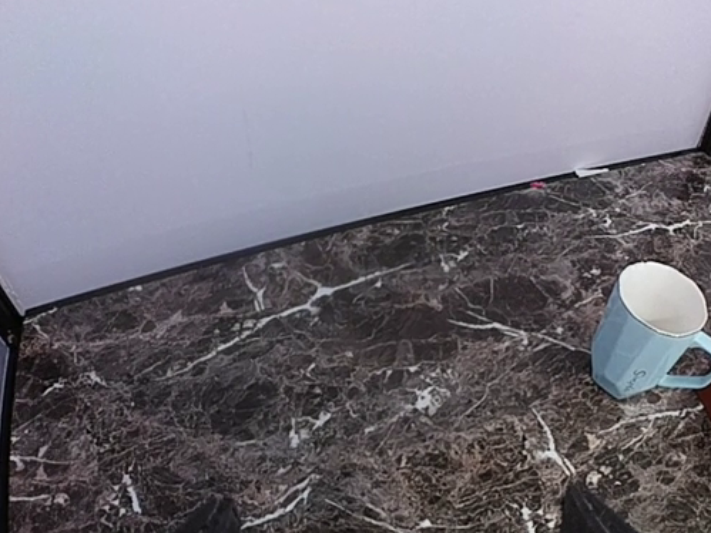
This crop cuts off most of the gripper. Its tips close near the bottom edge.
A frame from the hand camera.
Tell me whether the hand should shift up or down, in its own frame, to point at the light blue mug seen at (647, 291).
down
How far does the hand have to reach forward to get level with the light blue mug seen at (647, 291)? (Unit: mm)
279
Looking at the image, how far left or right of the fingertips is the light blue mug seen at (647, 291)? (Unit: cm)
right 21.9
